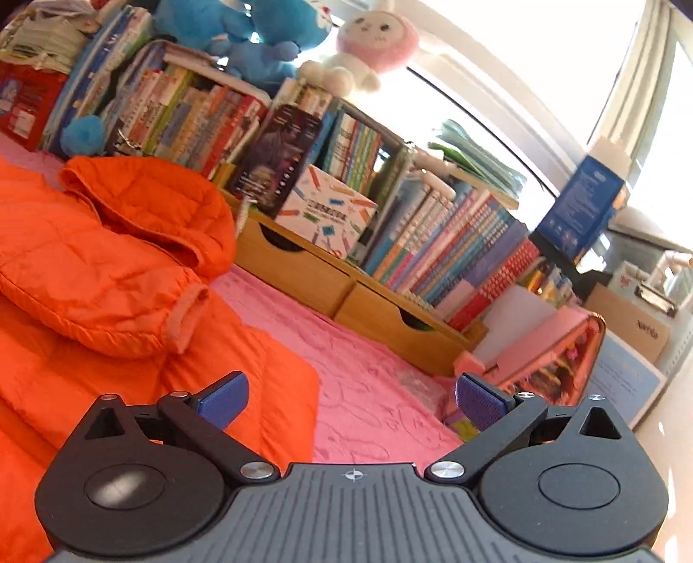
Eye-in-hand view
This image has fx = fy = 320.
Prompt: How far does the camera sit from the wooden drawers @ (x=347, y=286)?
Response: 18.3 inches

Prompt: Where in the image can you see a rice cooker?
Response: not visible

